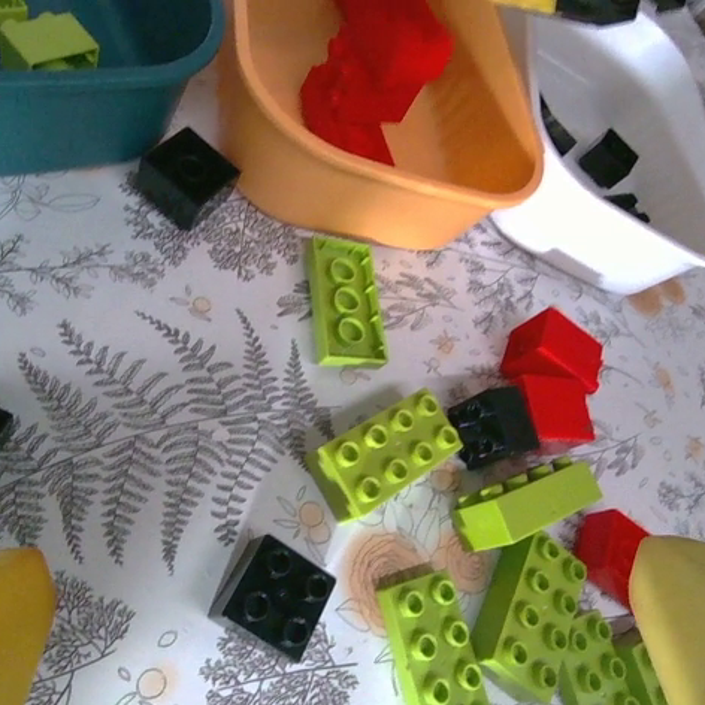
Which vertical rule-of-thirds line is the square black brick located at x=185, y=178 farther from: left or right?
right
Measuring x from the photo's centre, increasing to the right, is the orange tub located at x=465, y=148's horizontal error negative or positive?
positive
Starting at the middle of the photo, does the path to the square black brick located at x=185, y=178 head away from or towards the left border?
towards
